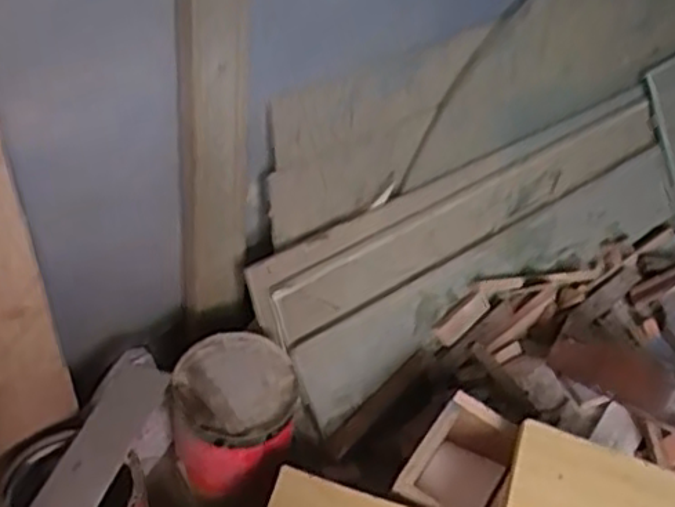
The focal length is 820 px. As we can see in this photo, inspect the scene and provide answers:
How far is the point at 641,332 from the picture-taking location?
1365mm

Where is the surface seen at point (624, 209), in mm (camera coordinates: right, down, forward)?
(513, -79, 1501)

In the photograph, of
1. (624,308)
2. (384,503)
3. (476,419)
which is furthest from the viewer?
(624,308)

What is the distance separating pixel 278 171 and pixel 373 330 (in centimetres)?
26.4

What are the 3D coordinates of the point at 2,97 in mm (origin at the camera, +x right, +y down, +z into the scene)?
(-338, -157, 816)

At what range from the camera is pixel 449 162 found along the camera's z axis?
49.87 inches

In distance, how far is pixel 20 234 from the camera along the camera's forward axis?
0.770 m

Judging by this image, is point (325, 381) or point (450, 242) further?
point (450, 242)

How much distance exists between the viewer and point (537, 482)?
3.120ft

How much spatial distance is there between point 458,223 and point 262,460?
49.3 centimetres

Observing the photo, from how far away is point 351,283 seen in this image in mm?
1154

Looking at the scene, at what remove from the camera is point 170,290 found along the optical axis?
3.633 feet

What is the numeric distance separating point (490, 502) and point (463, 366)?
0.777 ft

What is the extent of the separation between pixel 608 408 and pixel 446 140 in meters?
0.457

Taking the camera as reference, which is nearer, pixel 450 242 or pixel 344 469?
pixel 344 469

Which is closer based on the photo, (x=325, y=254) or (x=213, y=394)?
(x=213, y=394)

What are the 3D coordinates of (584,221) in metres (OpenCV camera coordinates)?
(0.421, -0.054, 1.430)

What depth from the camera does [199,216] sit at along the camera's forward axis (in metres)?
1.060

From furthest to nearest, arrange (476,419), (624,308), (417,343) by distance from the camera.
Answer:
(624,308) > (417,343) > (476,419)

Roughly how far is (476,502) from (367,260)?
35.5 centimetres

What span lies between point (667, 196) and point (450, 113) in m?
0.557

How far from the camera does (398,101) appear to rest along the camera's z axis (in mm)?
1198

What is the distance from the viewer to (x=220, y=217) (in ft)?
3.534
